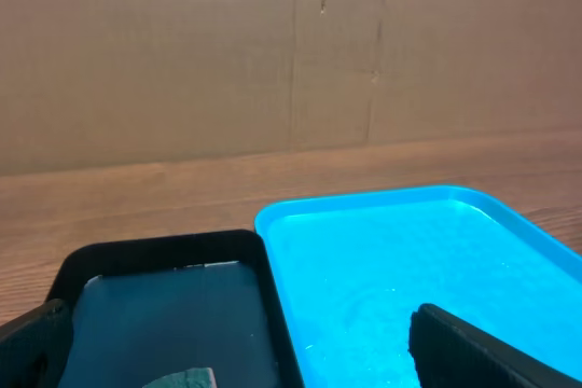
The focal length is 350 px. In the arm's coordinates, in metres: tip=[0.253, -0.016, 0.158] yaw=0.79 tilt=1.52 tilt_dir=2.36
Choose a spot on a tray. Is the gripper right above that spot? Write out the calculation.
Tray: pixel (382, 252)
Spot straight below the gripper: below the picture
Error right in the picture ≈ 0.146 m
Error up in the picture ≈ 0.229 m
Picture right, in the arm's axes = (cos(yaw), sin(yaw)) = (cos(0.79), sin(0.79)) = (0.704, 0.710)
Picture up, in the arm's axes = (-sin(yaw), cos(yaw)) = (-0.710, 0.704)
Move = error right × picture right + error up × picture up = 0.146 × (0.704, 0.710) + 0.229 × (-0.710, 0.704) = (-0.060, 0.265) m
New position = tip + move = (0.253, -0.016) + (-0.060, 0.265) = (0.193, 0.249) m
Distance to move = √((-0.060)² + 0.265²) = 0.272 m
Lined up (within 0.02 m)? 0.272 ≥ 0.02, so no
